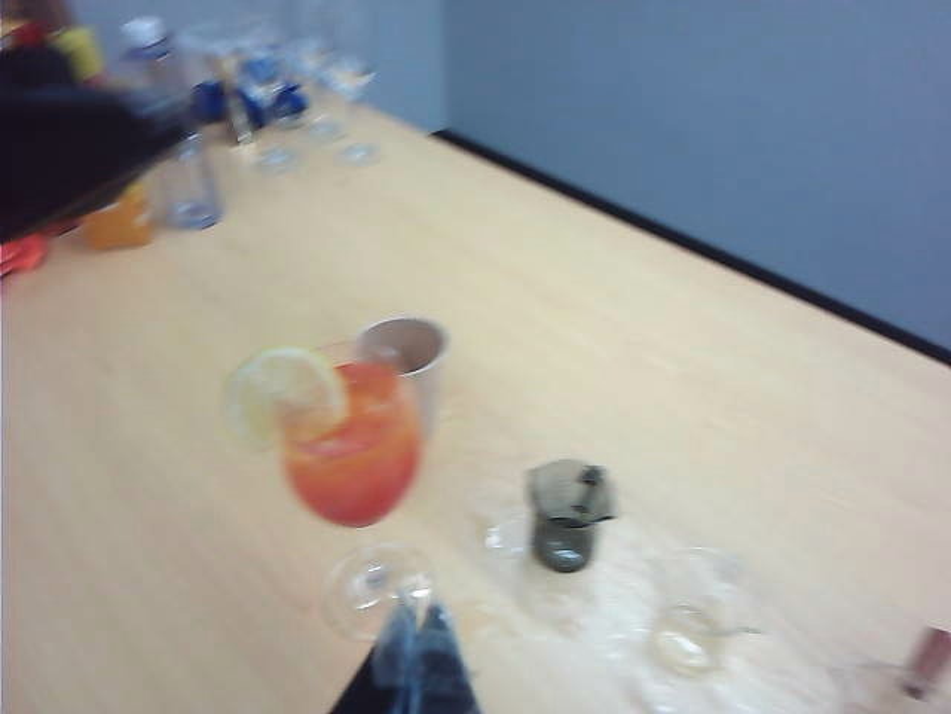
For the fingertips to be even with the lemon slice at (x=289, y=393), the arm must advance 22.3 cm.
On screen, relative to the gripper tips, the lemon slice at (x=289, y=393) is higher.
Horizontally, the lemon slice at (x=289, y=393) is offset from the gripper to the left.
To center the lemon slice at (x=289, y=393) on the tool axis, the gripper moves 9.6 cm left and 11.8 cm down.
